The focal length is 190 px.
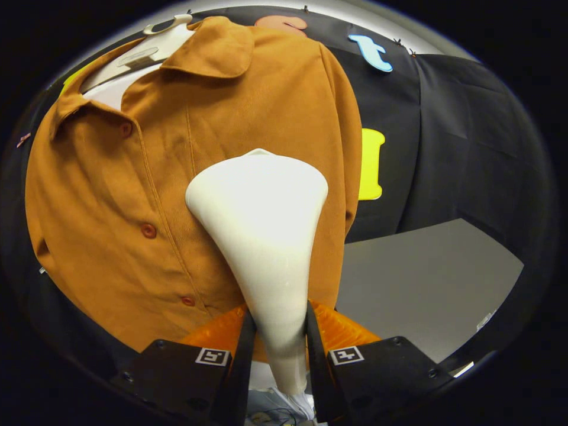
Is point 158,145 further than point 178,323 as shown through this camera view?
No

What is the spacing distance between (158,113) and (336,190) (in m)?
0.164

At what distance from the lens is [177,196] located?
0.435ft

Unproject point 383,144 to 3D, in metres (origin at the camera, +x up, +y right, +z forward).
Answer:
(0.319, 0.400, 0.662)

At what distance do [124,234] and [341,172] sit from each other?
0.205 meters

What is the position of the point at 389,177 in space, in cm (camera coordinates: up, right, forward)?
(18.0, 44.9, 73.3)

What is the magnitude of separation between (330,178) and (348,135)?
54 millimetres

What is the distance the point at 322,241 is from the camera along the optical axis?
0.565ft

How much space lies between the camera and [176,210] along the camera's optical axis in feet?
0.445

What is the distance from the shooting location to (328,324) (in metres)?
0.093

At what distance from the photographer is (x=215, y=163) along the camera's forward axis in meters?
0.133

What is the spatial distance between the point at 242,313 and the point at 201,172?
11.8 centimetres

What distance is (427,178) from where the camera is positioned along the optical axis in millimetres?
721

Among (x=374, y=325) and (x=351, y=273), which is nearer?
(x=374, y=325)

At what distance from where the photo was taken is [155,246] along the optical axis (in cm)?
14.0

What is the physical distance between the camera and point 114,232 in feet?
0.411

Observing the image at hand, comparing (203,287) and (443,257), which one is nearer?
(203,287)

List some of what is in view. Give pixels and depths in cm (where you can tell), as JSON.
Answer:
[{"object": "brown button-up shirt", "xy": [134, 195], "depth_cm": 12.0}, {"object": "black wall cloth", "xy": [460, 148]}, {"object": "pale hanger", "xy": [146, 50]}, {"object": "white garment steamer", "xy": [264, 236]}]
